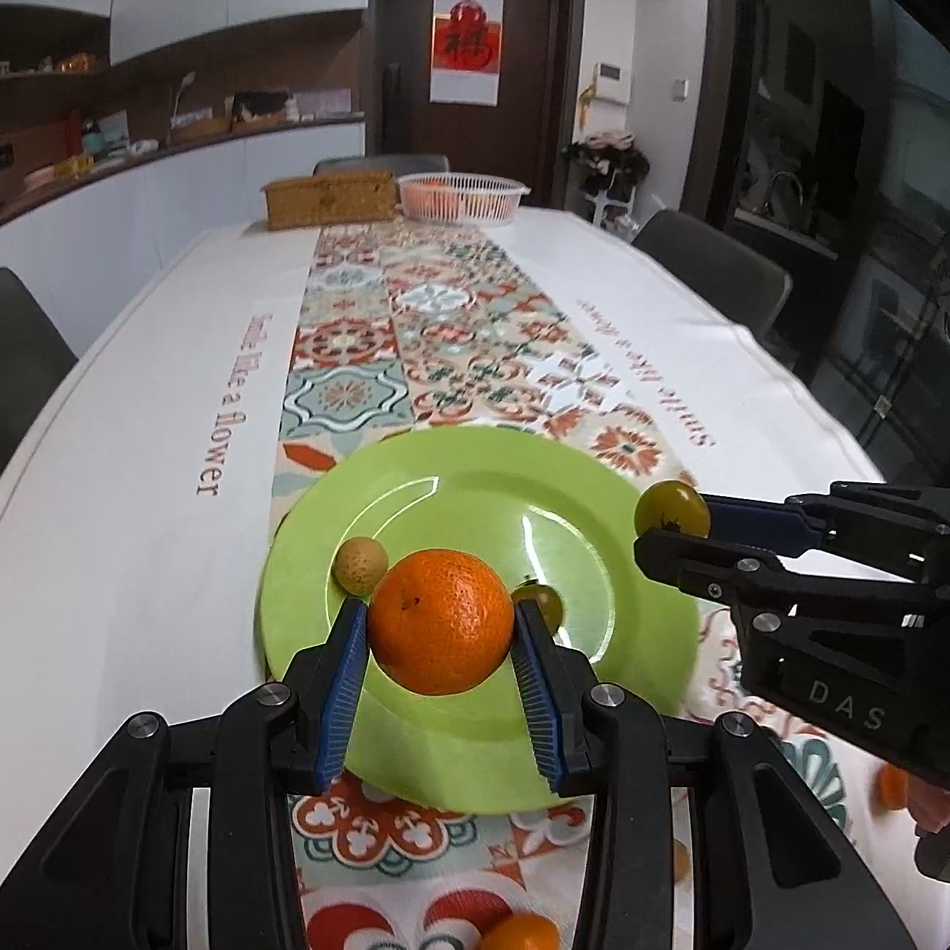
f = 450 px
[request] Width of the large orange near (442,612) please.
(a) 2.1 cm (b) 0.6 cm (c) 3.8 cm (d) 1.1 cm
[reply] (c)
[request] Which of these two is further from the camera: the green plate, the pale speckled fruit near (361,562)?
(a) the green plate (b) the pale speckled fruit
[reply] (a)
[request] If I'm looking through this camera, how far away is the large orange near (442,612)?
(a) 16.6 cm (b) 10.8 cm
[reply] (b)
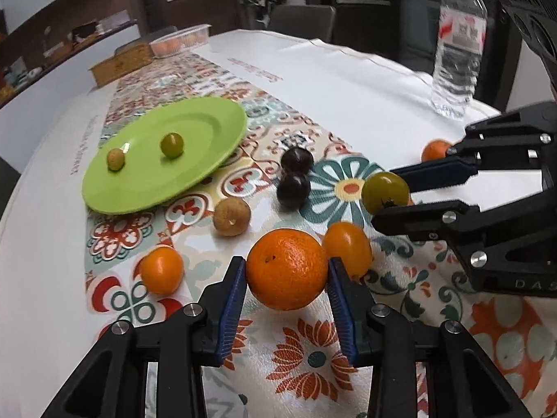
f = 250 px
[request] Which of these two is further from the camera: the large orange near (287,261), the wooden box near (137,57)?
(a) the large orange (b) the wooden box
[reply] (b)
[request] If I'm looking through this camera, how far away is the green plate?
(a) 60.4 cm (b) 29.6 cm
[reply] (b)
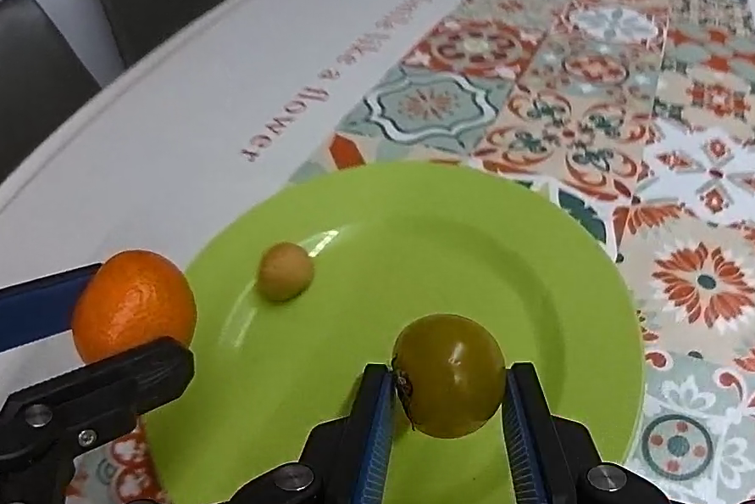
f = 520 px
[request] Which of these two is further from the camera: the green round fruit, the green plate?
(a) the green round fruit (b) the green plate
[reply] (b)
[request] If I'm looking through this camera, how far away is the smaller orange near (136,302)?
(a) 5.6 cm (b) 12.4 cm (c) 59.1 cm (d) 27.0 cm
[reply] (b)
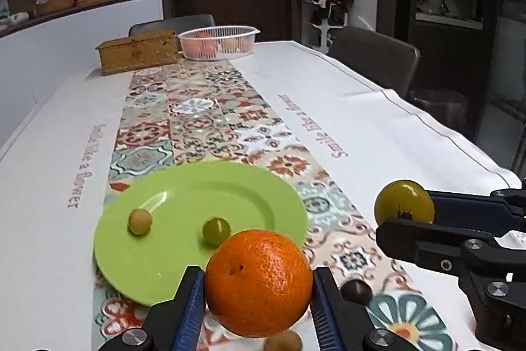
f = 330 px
[request] Which of these two is further from the camera: the green plate, the wooden box?
(a) the green plate (b) the wooden box
[reply] (b)
[request] If I'm looking through this camera, how far away is the large orange?
(a) 18.4 cm (b) 10.9 cm (c) 6.4 cm
[reply] (b)
